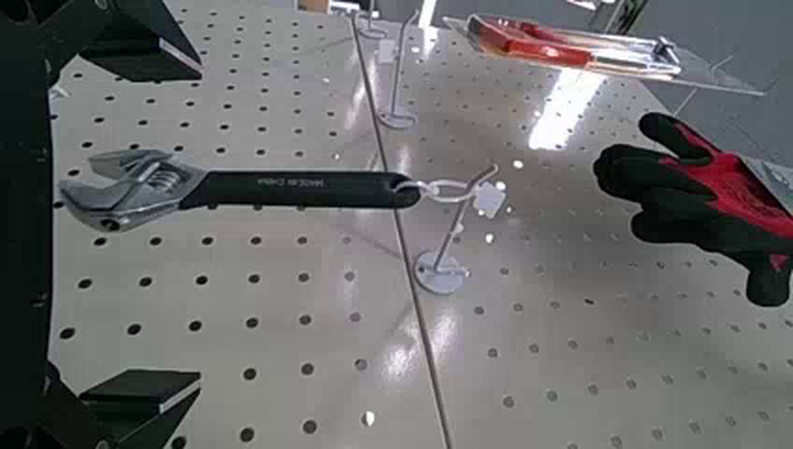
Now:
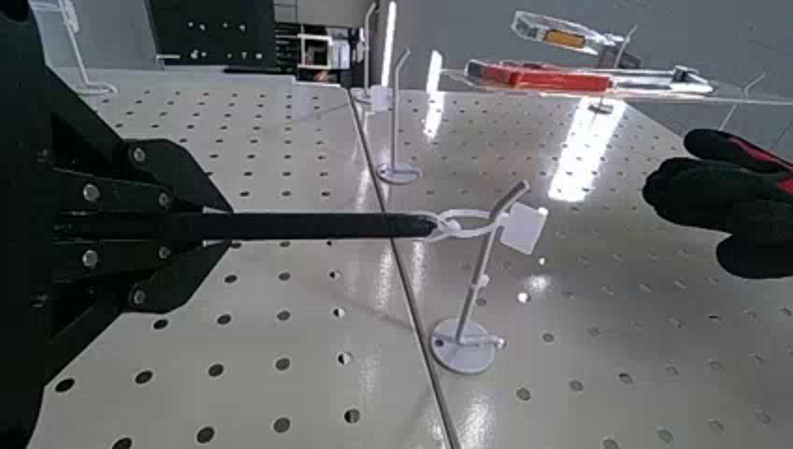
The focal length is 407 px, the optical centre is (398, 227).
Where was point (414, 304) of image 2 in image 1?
[403, 238]
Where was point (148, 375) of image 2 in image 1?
[204, 278]
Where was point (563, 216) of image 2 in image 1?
[535, 170]
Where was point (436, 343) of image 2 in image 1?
[419, 269]
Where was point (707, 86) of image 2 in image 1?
[677, 68]
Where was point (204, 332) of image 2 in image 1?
[241, 249]
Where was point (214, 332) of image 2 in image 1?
[248, 250]
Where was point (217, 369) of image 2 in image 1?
[256, 277]
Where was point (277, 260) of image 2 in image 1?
hidden
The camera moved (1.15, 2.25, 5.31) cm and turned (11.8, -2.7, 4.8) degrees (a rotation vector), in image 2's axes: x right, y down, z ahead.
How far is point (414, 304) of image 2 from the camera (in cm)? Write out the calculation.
Match in image 1: (403, 238)
Lens distortion: small
Without the rotation = (403, 238) rotated by (-11.8, 2.7, -4.8) degrees = (427, 322)
Disparity in y = 322 - 304 = 18 px
Pixels from centre = 322 - 227 = 95 px
Depth = (focal length * move down - pixels from centre * move ahead) / disparity = (407 * 2.25 - 95 * 5.31) / 18 = (915.75 - 504.45) / 18 = 411.3 / 18 = 22.9 cm
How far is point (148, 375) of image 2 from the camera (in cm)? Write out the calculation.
Match in image 1: (204, 278)
Lens distortion: small
Without the rotation = (204, 278) rotated by (-11.8, 2.7, -4.8) degrees = (226, 381)
Disparity in x = 226 - 148 = 78 px
Pixels from centre = 226 - 398 = -172 px
Depth = (focal length * move right - pixels from centre * move ahead) / disparity = (407 * 1.15 - (-172) * 5.31) / 78 = (468.05 - (-913.32)) / 78 = 1381.37 / 78 = 17.7 cm
